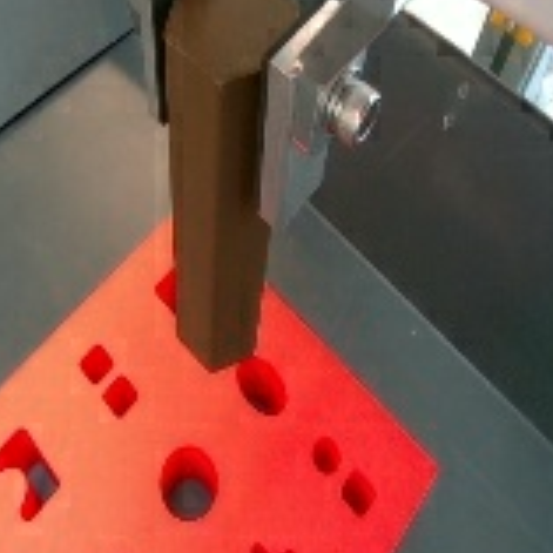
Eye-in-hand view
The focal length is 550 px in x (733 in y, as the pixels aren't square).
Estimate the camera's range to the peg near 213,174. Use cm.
The depth is 13.2cm.

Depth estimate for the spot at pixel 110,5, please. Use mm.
Estimated at 546mm.

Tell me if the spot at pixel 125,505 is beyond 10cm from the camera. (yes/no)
Yes

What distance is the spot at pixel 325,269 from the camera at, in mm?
Roughly 474mm.

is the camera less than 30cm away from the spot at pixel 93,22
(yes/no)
No

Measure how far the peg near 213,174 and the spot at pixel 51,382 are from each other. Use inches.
Estimated: 10.3in.

